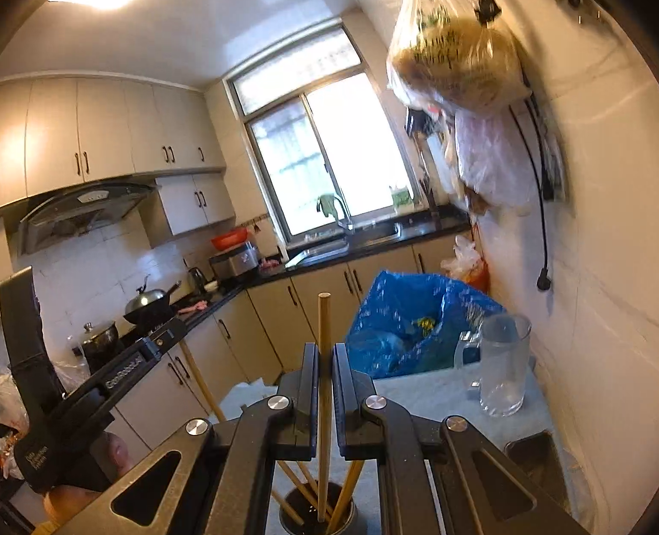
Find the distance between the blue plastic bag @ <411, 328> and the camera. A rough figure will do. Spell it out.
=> Seven hundred thirty-eight millimetres.
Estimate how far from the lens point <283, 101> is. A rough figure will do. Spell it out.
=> One thousand eight hundred thirty-seven millimetres.
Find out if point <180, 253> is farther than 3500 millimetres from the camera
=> Nope.
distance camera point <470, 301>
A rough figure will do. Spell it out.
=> Six hundred fourteen millimetres.
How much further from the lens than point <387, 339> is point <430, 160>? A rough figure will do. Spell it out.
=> Seven hundred seventy millimetres.
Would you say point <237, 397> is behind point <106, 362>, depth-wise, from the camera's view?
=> Nope.
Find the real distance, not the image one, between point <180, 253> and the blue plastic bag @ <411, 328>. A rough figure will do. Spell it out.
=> One thousand eight hundred millimetres.
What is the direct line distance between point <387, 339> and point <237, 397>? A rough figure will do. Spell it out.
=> Four hundred forty-two millimetres.
